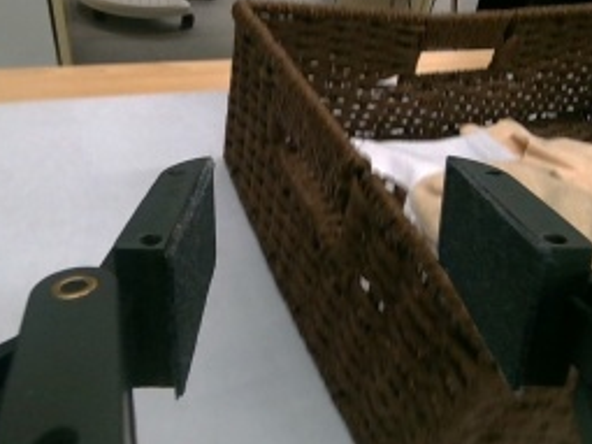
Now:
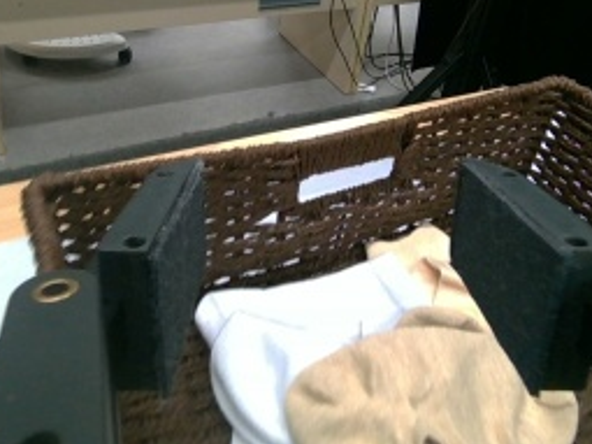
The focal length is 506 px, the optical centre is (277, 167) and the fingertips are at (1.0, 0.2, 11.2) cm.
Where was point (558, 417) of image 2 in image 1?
out of view
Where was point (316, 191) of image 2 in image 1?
[430, 66]
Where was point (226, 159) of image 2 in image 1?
[372, 14]
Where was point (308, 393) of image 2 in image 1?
[431, 190]
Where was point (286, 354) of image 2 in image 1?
[412, 168]
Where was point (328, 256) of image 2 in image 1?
[427, 130]
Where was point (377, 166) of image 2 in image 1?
[480, 54]
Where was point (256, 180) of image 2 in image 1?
[390, 40]
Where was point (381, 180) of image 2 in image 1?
[481, 70]
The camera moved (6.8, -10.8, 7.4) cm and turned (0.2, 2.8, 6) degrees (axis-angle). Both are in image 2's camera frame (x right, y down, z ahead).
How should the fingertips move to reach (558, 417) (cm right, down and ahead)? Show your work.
Match in image 1: out of view, so can't triangulate
Depth by eye: about 26.5 cm
Right of the camera: about 14.9 cm
Down from the camera: about 13.2 cm
Offset = (right, down, depth) - fingertips = (14.9, 13.2, 26.5) - (1.0, 0.2, 11.2) = (13.9, 13.0, 15.3) cm
Would the fingertips close on that exact spot? no
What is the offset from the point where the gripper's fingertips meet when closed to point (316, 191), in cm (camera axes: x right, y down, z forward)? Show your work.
Match in image 1: (430, 66)
Lens distortion: small
With the camera's turn undone = (430, 66) rotated by (-0.2, -2.8, -6) degrees = (392, 55)
Disparity in y = 55 - 191 = -136 px
Pixels from centre = 55 - 167 = -112 px
Depth = (focal length * move down - pixels from centre * move ahead) / disparity = (506 * (-10.8) - (-112) * 7.4) / (-136) = (-5464.8 - (-828.8)) / (-136) = -4636 / (-136) = 34.1 cm
Right of the camera = (x - centre x) * depth / focal length = (316 - 277) * 34.1 / 506 = 2.6 cm
Down from the camera = (y - centre y) * depth / focal length = (191 - 167) * 34.1 / 506 = 1.6 cm
Offset = (right, down, depth) - fingertips = (2.6, 1.6, 34.1) - (1.0, 0.2, 11.2) = (1.6, 1.4, 22.9) cm
Would the fingertips close on that exact spot? no
